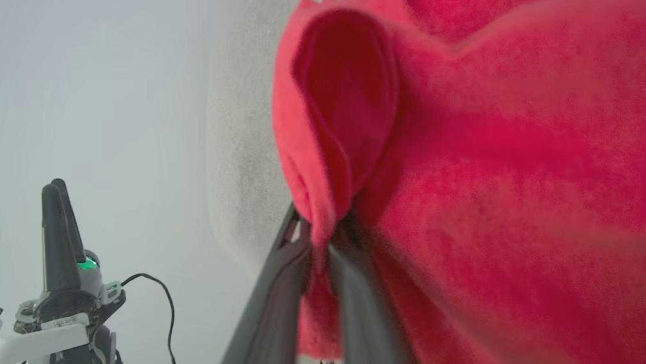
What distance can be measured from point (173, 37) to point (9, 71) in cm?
36.5

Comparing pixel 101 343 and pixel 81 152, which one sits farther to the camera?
pixel 81 152

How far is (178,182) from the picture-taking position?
76.8cm

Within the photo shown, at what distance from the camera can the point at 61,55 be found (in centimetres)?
70.8

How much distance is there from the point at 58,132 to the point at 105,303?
574mm

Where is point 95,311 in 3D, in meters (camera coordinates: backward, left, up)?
(-0.273, 0.207, -0.118)

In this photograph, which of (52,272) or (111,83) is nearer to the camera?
(52,272)

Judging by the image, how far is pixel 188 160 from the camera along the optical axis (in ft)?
2.565

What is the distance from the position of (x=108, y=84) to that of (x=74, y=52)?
0.326 feet

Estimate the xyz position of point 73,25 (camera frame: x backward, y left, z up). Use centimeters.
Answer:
(-71.6, 60.0, 37.6)

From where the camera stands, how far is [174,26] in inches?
32.20

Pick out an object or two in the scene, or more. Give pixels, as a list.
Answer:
- garment (514, 167)

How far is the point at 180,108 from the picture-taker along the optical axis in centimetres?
84.7

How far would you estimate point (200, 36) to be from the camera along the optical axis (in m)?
0.848

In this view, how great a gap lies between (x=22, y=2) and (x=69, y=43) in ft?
0.384

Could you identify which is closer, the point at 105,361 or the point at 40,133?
the point at 105,361

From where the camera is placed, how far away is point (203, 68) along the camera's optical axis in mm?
860

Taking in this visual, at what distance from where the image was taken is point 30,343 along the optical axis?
0.220 metres
